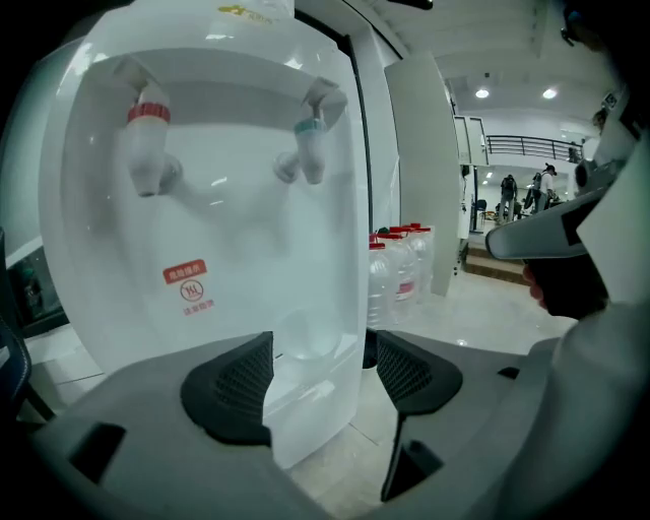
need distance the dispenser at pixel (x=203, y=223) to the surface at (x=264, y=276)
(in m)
~0.071 m

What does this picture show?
A gripper with two dark, textured fingers is in front of a white water dispenser that has two taps.

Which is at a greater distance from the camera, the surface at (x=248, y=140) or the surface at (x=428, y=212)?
the surface at (x=428, y=212)

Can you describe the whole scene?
A white water dispenser with one red-ringed tap and one blue-ringed tap stands close to the camera, with a gripper's dark fingers in front of it. Several large clear plastic bottles with red caps or handles sit on the shiny floor beside it. Behind them is a bright indoor space with ceiling lights, a few steps and an upper level with a dark railing.

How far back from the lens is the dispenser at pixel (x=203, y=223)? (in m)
~0.099 m

